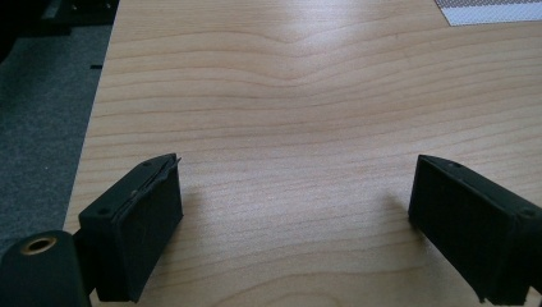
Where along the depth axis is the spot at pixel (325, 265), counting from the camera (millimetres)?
Maybe 92 mm.
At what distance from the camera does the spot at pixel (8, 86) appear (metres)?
Roughly 0.962 m.
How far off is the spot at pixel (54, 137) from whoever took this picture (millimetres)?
I'd say 864 mm.
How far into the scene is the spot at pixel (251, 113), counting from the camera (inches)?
Somewhere near 4.8 in.
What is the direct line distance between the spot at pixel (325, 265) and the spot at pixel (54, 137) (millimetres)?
My estimate is 1045 mm.
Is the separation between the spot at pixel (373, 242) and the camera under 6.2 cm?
no
